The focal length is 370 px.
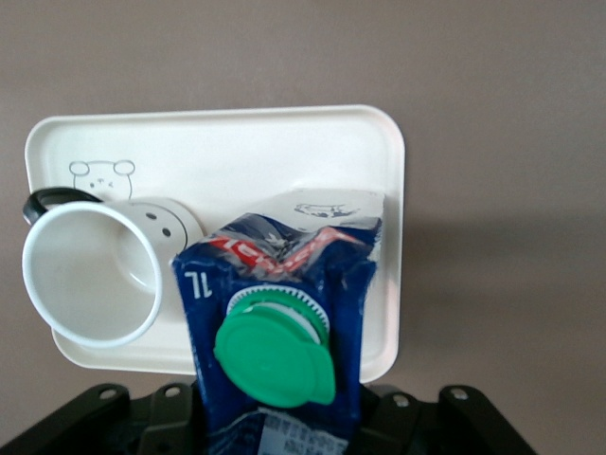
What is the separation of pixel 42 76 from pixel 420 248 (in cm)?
34.3

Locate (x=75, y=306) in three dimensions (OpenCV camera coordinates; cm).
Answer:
(-16.2, 5.4, 25.5)

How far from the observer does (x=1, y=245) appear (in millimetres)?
337

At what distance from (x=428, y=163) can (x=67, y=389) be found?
1.294 ft

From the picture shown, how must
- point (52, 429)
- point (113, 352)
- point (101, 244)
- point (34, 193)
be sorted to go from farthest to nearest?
point (113, 352) → point (101, 244) → point (34, 193) → point (52, 429)

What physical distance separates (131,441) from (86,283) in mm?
208

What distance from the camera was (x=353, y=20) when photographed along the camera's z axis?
0.267 meters

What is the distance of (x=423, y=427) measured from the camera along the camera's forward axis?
9.8 cm

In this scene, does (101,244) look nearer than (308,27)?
No

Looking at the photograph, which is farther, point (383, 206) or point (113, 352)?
point (113, 352)

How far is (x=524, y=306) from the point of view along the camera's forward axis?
0.286 m

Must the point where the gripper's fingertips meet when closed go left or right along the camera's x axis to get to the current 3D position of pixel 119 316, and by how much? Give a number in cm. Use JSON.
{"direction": "left", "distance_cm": 12.5}

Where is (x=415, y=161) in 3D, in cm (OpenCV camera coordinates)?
(8.3, -5.1, 27.8)

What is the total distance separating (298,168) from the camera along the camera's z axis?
286 mm

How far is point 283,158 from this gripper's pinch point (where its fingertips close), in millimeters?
168

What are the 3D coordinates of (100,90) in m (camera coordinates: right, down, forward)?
(-0.169, -0.114, 0.300)

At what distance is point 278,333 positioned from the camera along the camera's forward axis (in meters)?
0.087

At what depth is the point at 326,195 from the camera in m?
0.279

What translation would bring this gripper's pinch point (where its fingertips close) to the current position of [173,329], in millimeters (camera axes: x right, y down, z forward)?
(-107, 30, 164)

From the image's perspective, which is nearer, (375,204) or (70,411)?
(70,411)

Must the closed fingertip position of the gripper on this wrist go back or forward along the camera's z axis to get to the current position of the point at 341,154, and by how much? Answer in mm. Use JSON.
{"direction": "forward", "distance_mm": 115}

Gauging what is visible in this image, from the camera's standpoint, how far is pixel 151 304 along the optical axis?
0.285 m

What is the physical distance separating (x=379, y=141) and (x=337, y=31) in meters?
0.087

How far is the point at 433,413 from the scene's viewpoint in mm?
104

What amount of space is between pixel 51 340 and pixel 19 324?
0.116 ft

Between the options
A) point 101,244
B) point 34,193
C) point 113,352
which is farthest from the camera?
point 113,352

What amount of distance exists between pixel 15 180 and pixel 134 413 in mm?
317
